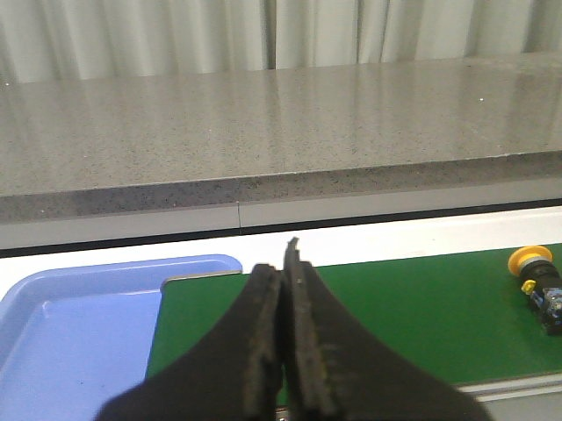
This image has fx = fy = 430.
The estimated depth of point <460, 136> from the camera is 66 centimetres.
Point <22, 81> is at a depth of 110 centimetres.
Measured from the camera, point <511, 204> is 65 centimetres away.
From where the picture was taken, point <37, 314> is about 49 centimetres away.
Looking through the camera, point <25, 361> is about 43 centimetres away.
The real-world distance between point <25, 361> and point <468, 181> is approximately 58 centimetres.
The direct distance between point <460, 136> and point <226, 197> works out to 37 centimetres.
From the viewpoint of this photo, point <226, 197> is 59 centimetres away.
